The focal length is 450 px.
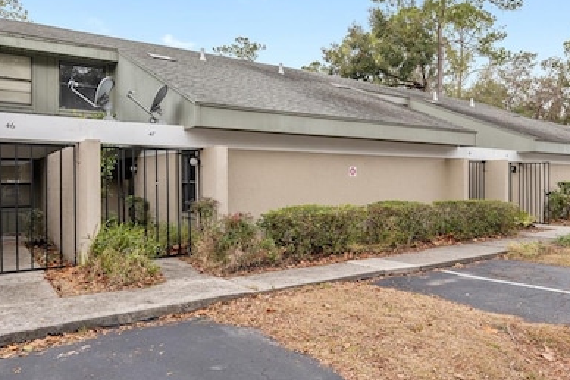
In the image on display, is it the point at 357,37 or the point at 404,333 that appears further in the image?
the point at 357,37

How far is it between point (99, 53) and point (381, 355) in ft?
38.7

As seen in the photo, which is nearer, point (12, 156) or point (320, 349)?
point (320, 349)

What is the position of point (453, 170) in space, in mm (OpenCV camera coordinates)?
(5133, -590, 13380)

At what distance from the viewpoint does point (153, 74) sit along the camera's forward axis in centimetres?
1046

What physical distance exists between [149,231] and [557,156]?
600 inches

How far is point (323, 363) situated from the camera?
420 centimetres

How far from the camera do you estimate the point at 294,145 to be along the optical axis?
405 inches

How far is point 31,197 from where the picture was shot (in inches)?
528

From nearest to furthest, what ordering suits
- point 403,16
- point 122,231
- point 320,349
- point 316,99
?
point 320,349, point 122,231, point 316,99, point 403,16

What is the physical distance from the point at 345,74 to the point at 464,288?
24.9 meters

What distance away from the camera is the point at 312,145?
10.5 metres

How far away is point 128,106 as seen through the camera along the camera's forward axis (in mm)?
12275

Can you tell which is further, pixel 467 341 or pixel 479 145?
pixel 479 145

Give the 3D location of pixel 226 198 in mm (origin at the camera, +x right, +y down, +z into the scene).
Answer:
(-1137, 167, 9049)

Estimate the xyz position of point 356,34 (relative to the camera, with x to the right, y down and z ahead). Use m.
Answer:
(4.77, -10.33, 29.34)

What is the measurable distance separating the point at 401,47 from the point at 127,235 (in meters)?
24.2

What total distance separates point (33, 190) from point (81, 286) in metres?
7.43

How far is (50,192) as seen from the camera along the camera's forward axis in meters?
12.2

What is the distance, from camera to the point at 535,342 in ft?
15.1

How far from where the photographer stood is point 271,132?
384 inches

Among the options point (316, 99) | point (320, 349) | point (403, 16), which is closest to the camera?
point (320, 349)

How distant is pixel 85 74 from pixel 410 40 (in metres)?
20.4
